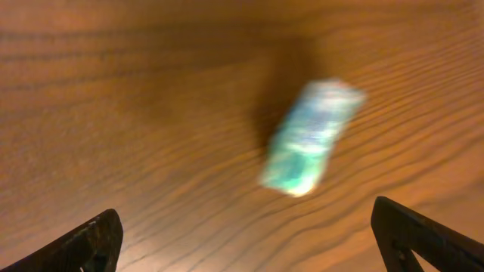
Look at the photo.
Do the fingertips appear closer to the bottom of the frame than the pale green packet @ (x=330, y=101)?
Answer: yes
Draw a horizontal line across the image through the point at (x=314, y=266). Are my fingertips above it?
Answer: yes
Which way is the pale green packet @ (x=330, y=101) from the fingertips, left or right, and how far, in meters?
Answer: 0.069 m right
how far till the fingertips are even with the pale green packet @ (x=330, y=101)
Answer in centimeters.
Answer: around 11.1 cm
